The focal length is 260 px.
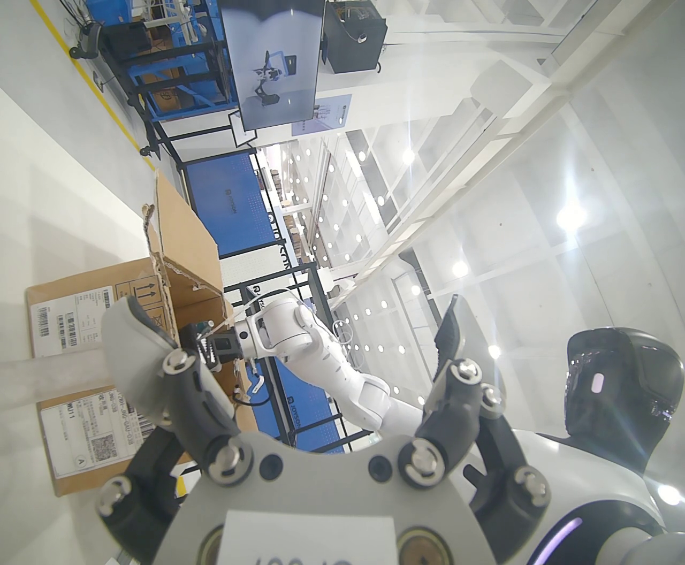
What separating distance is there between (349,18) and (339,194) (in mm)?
3314

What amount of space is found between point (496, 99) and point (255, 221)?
13.544ft

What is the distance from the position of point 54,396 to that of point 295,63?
2949 mm

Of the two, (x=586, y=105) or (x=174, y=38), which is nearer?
(x=174, y=38)

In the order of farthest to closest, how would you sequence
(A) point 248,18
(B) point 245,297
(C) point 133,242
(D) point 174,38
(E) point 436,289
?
(E) point 436,289 > (D) point 174,38 > (A) point 248,18 > (B) point 245,297 > (C) point 133,242

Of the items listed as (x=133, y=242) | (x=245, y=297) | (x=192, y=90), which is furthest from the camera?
(x=192, y=90)

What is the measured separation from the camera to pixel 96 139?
169.1 centimetres

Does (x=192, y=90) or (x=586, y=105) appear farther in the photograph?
(x=586, y=105)

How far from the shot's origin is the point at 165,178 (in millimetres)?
345

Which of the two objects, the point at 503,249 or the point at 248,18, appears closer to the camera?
the point at 248,18

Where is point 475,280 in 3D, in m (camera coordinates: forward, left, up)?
(5.546, -3.251, 0.155)

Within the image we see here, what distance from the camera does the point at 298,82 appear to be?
245.6 centimetres

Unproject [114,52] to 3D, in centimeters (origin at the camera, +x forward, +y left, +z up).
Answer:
(185.0, 172.5, 190.4)

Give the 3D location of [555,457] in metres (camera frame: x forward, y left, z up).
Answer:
(0.358, -0.345, -0.257)

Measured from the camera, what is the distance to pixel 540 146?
14.565 ft

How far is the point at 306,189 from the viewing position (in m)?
5.760

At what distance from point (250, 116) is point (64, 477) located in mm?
3140

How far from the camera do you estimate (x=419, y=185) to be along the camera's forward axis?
529.5 cm

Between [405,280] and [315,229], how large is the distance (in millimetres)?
2549

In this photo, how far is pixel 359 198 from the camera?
19.011 ft

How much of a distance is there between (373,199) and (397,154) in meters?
1.025

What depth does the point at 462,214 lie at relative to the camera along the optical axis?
219.75 inches

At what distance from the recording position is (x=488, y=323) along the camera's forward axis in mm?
5488
